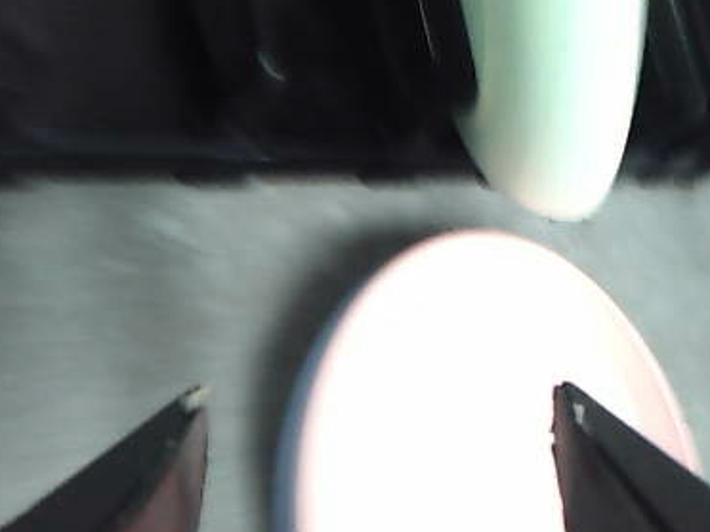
The spot at (x=625, y=450) vs the spot at (x=426, y=386): is the first one nearer the camera? (Y/N) Answer: Y.
The spot at (x=512, y=309) vs the spot at (x=125, y=266): is the first one nearer the camera? (Y/N) Answer: N.
Tell me the distance between the spot at (x=86, y=180) and the spot at (x=125, y=266). Answer in a sentence. Answer: The segment joining the spot at (x=86, y=180) and the spot at (x=125, y=266) has a length of 0.03 m.
Depth estimate for the spot at (x=418, y=445), please. Answer in a sentence. Answer: By my estimate, the spot at (x=418, y=445) is 0.33 m from the camera.
I'd like the distance from the camera to the spot at (x=344, y=479). Answer in a sentence. Answer: The spot at (x=344, y=479) lies at roughly 0.30 m from the camera.
How far does the camera sit from the spot at (x=86, y=180)? Answer in a sentence. Answer: The range from the camera to the spot at (x=86, y=180) is 0.29 m.
